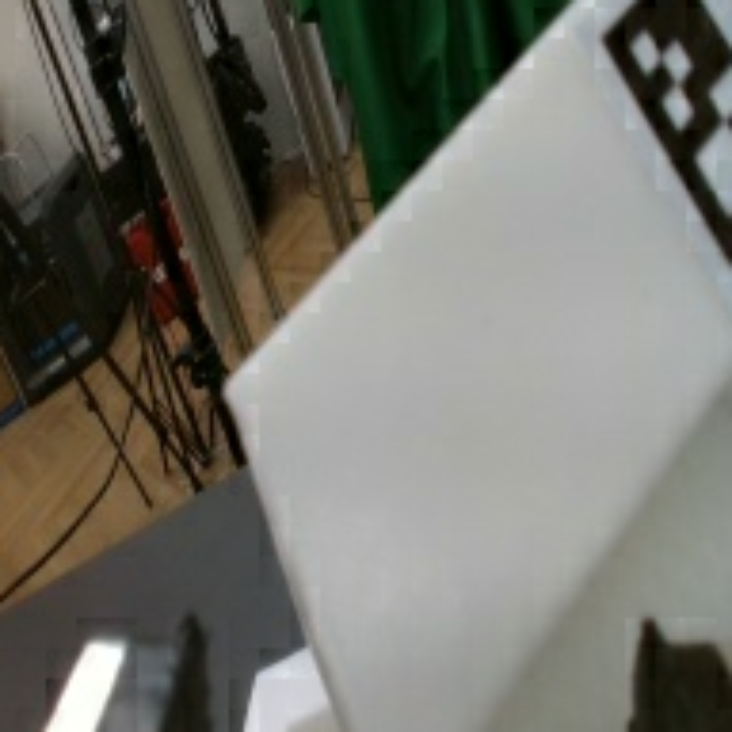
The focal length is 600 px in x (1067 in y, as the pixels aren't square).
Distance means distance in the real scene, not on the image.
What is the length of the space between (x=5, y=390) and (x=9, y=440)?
26.7cm

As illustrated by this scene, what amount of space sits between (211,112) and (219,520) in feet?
7.17

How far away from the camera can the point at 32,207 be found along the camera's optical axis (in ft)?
11.14

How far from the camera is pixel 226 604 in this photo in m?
0.33

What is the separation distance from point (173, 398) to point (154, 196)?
5.656 feet

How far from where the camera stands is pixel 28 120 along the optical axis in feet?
12.47

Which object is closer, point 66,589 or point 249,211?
point 66,589

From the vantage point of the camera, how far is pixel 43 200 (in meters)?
3.34

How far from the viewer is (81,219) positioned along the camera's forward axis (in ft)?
11.55

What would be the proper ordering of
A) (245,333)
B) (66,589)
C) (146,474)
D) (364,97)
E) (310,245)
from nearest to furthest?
(66,589) → (364,97) → (245,333) → (146,474) → (310,245)

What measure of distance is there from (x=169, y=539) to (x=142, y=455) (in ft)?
8.05

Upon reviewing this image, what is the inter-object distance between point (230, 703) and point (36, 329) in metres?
3.71

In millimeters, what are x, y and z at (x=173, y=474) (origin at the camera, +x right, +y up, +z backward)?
(-782, -249, -2482)

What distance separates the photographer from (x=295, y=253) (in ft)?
10.09

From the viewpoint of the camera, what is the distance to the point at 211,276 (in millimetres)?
2030

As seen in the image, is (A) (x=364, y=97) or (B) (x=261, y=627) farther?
(A) (x=364, y=97)

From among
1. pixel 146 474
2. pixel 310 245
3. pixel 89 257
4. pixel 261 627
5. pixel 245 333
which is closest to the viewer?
pixel 261 627

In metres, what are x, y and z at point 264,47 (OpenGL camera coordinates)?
(-0.631, 1.122, -3.803)

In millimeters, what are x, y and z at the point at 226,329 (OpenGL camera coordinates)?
(-473, 69, -2067)

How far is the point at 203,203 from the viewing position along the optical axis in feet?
6.75

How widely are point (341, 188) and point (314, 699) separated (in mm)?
2290

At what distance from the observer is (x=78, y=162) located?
11.847ft

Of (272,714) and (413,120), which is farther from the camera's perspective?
(413,120)
